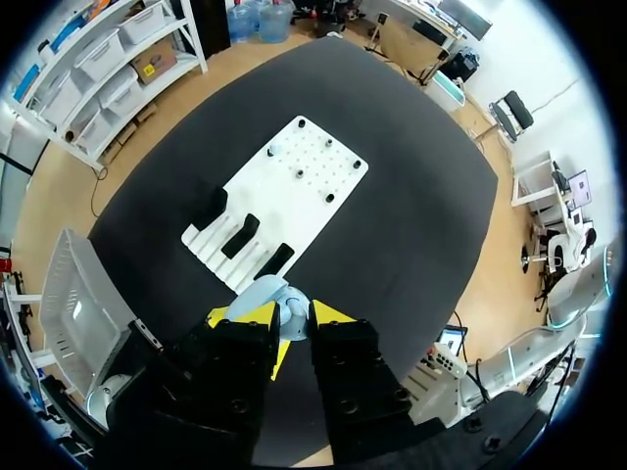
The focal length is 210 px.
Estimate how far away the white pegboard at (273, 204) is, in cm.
32.7
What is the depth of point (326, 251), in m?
0.312
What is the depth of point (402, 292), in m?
0.316
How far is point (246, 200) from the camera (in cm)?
30.4
